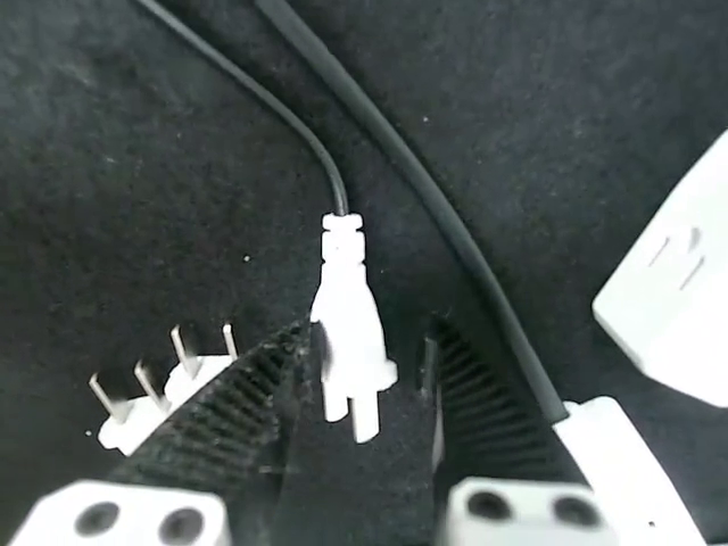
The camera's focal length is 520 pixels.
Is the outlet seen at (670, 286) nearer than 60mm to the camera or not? No.
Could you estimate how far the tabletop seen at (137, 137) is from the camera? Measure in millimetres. 110mm.
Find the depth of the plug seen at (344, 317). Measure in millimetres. 114mm.
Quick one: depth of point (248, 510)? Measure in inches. 3.3in.
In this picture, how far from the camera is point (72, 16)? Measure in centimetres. 10.1cm.
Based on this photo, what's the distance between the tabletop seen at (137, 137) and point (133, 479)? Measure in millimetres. 68mm.
